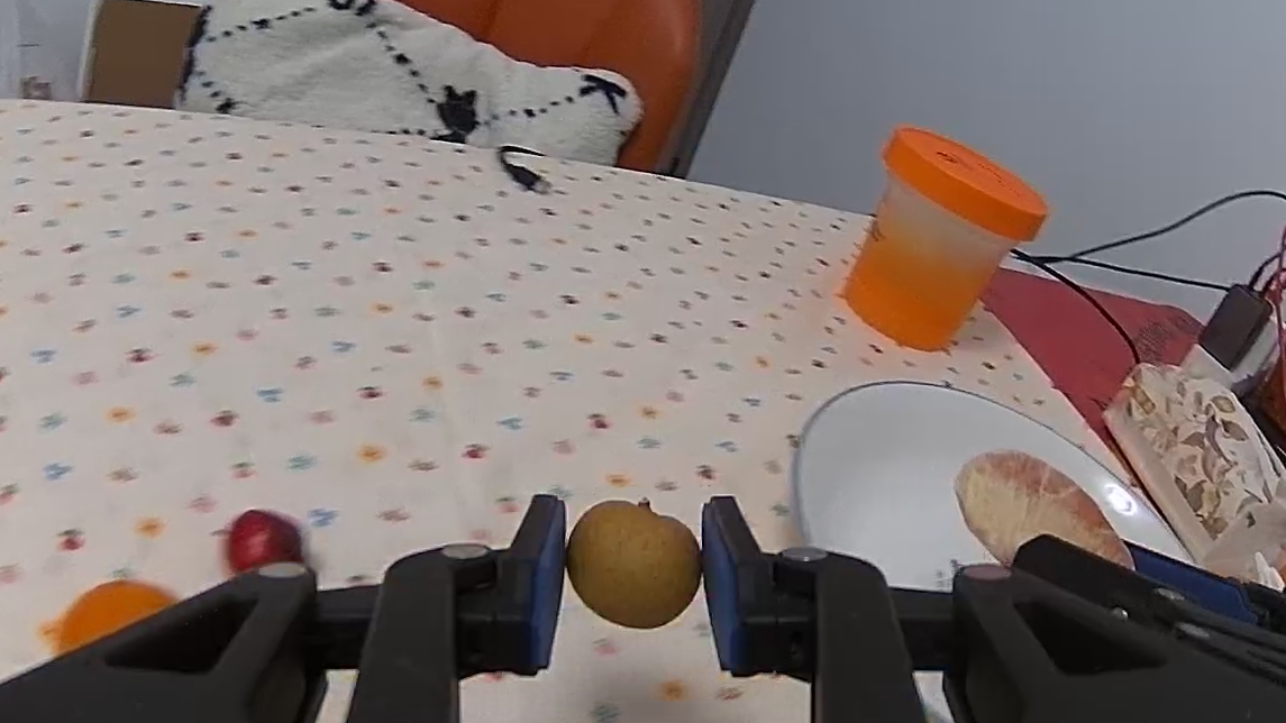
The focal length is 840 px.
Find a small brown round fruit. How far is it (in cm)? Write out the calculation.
Location: (630, 559)
Endpoints: (602, 617), (660, 516)
Size in pixels = sqrt((660 - 602)**2 + (617 - 516)**2) = 116 px
Actual size ~ 2.0 cm
Distance = focal length * actual size / size in pixels = 840 * 2.0 / 116 = 14.5 cm
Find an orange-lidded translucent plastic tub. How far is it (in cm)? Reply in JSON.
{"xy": [948, 220], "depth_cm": 42.9}
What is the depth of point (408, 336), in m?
0.33
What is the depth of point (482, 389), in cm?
31.5
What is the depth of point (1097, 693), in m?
0.06
